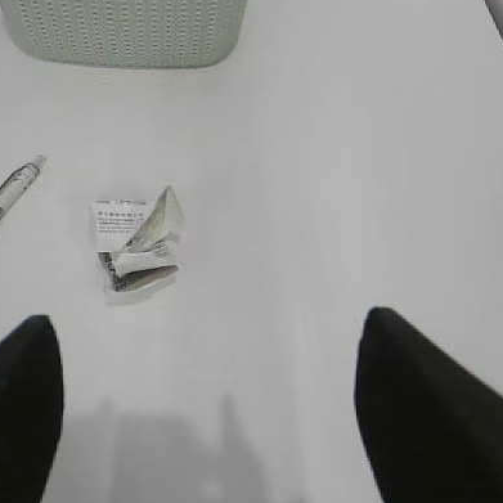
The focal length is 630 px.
How far away does the crumpled waste paper seen at <134, 247> sit from the point where this was shot?
Answer: Maybe 15.5 inches.
Does the crumpled waste paper seen at <134, 247> sit on the left-hand side of the gripper in this picture?
Answer: yes
